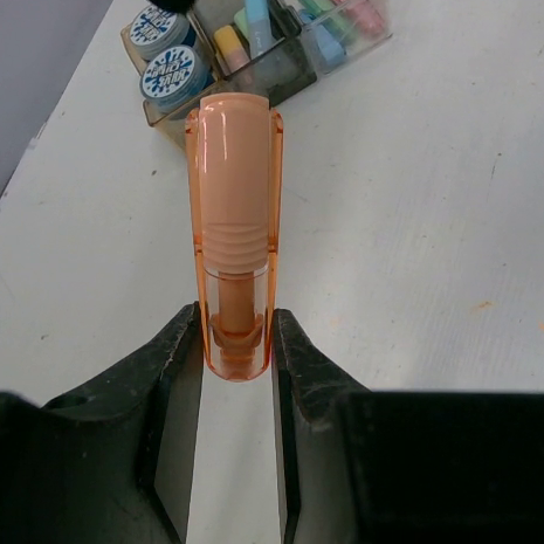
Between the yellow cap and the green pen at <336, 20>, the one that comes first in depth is the green pen.
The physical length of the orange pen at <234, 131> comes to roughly 8.5 centimetres.
